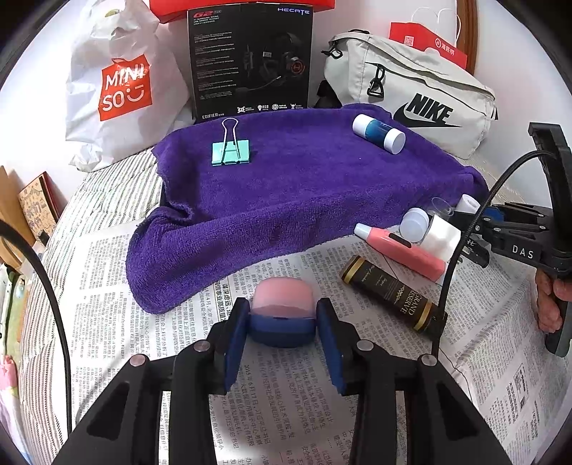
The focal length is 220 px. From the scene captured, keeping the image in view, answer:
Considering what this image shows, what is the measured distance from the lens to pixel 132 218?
0.599ft

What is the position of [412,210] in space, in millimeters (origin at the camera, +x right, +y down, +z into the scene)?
(108, -32, 158)

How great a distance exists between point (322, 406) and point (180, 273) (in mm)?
107

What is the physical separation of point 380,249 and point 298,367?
0.322 ft

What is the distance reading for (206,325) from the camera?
119 mm

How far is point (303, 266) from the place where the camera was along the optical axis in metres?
0.146

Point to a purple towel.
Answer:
(286, 200)

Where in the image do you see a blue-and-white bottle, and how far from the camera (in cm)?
(379, 133), 24.9 cm

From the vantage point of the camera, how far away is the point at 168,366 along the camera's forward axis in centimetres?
6.6

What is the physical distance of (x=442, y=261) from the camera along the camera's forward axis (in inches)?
5.09

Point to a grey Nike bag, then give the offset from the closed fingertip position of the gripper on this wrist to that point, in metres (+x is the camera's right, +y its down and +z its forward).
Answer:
(422, 97), offset (0.244, -0.299, 0.126)

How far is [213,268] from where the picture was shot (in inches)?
5.17

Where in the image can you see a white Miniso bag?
(122, 86)

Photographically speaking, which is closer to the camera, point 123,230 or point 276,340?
point 276,340

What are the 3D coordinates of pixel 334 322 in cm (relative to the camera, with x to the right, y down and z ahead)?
(2.3, 3.2, 9.1)

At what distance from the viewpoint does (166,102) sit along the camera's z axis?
0.248m

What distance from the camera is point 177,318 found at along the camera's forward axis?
11.9 cm

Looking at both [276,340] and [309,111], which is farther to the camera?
[309,111]

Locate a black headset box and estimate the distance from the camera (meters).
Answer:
[250,61], 0.267 meters

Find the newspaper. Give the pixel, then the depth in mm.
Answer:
(286, 393), 93 mm

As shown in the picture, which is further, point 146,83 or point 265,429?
point 146,83

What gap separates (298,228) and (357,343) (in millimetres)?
82
